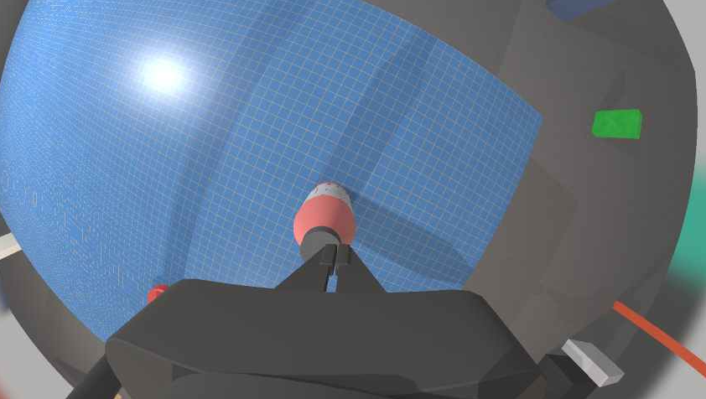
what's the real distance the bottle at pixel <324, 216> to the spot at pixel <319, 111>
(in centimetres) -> 17.7 cm
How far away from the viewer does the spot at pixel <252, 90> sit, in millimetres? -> 308 mm
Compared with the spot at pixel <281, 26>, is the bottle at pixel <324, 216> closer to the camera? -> yes
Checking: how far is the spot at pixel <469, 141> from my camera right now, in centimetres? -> 33.8 cm
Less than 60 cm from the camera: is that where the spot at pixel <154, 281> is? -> yes
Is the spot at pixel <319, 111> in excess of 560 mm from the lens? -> no
